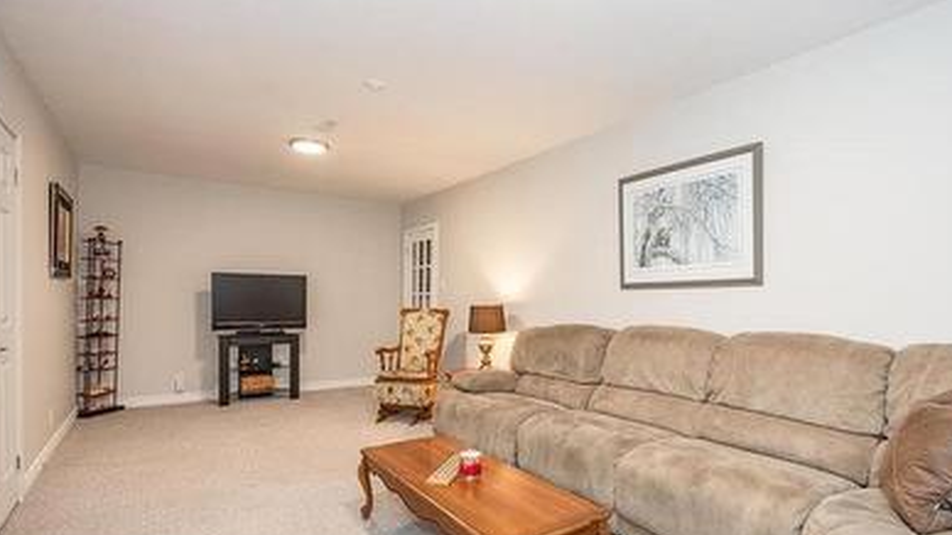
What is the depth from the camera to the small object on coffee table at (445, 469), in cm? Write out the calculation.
Edge pixels: (460, 454), (429, 484)
Real span parallel to the image plane ≈ 18.7 cm
Apparent span = √((460 - 429)² + (484 - 454)²) = 43 px
Focal length ≈ 520 px
Depth = focal length × real span / apparent span = 520 × 18.7 / 43 = 226.1 cm
